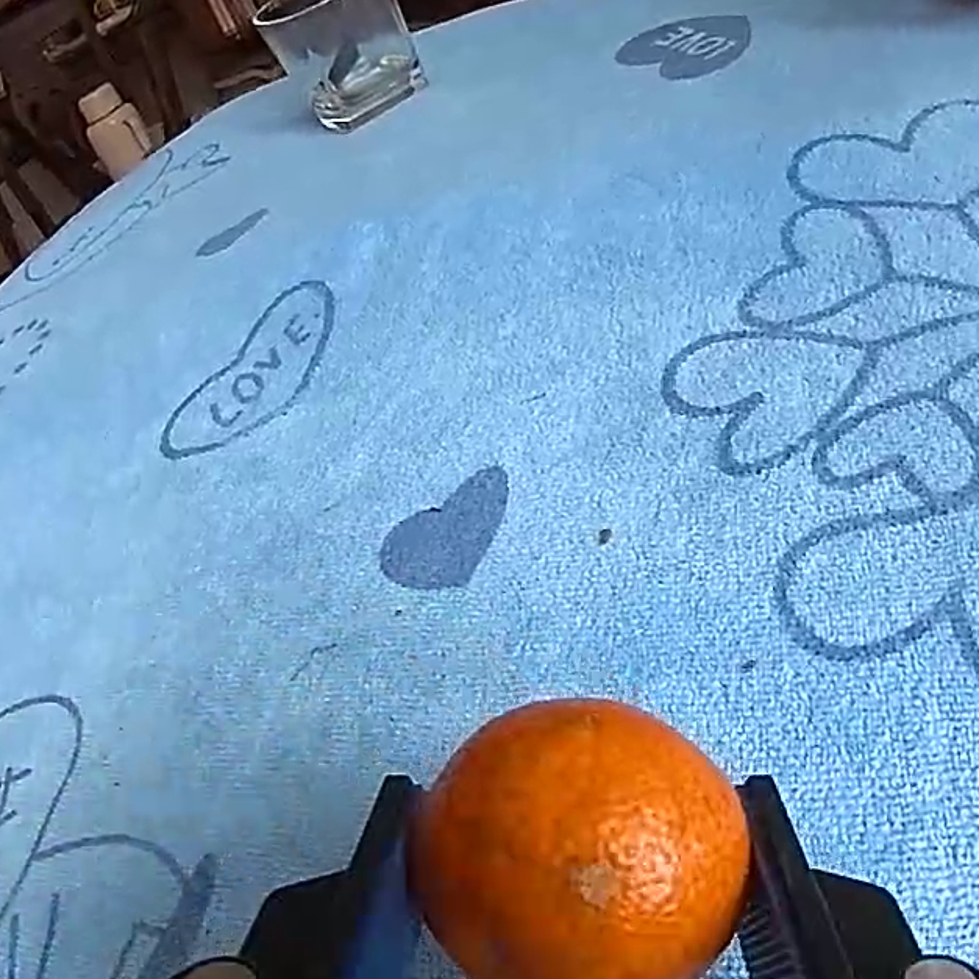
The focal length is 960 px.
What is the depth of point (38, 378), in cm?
36.8
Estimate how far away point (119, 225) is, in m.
0.47
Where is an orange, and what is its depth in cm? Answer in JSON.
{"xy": [576, 848], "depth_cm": 9.3}
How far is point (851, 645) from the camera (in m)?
0.17
